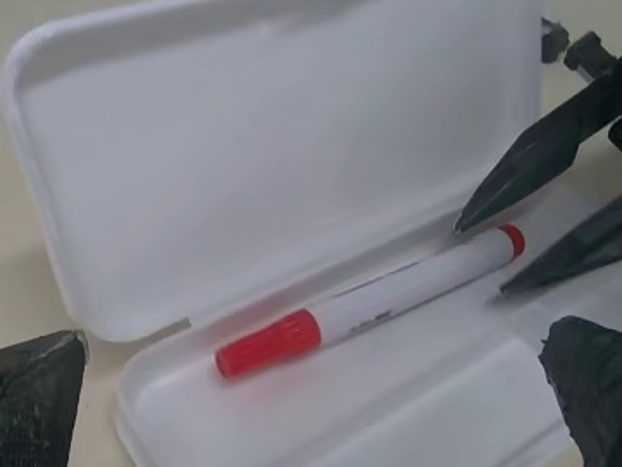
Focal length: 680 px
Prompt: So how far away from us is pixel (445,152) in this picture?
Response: 25.7 cm

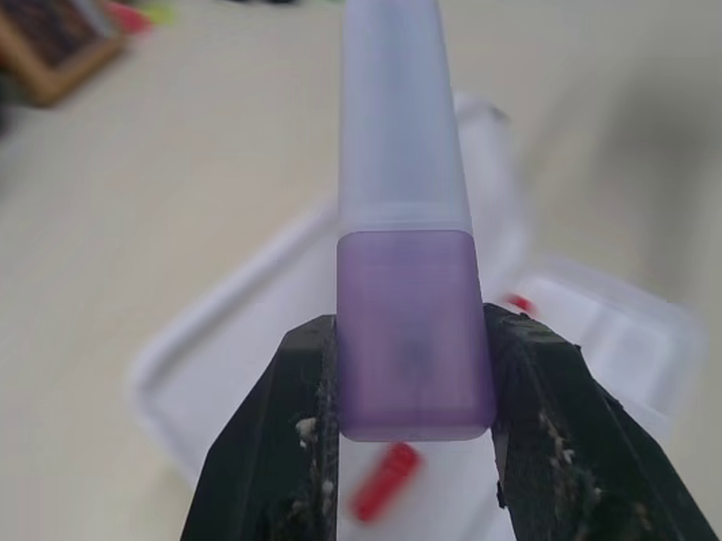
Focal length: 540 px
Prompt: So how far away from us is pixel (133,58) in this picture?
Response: 51.5 cm

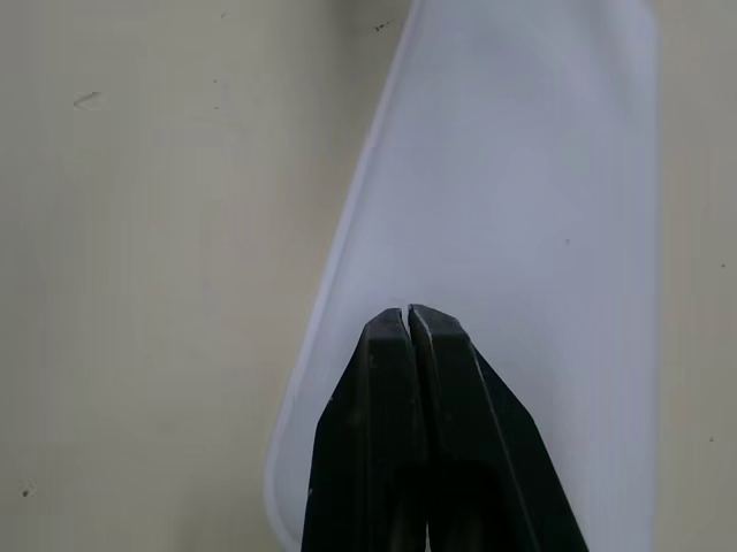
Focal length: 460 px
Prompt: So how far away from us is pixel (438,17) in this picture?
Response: 17.4 cm

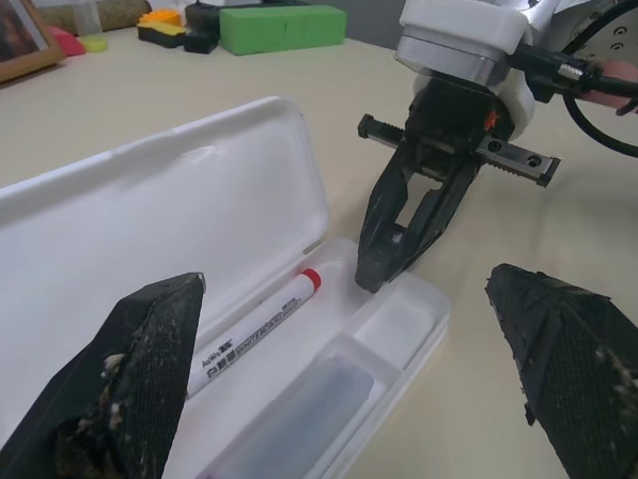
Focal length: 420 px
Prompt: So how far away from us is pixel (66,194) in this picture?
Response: 15.8 cm

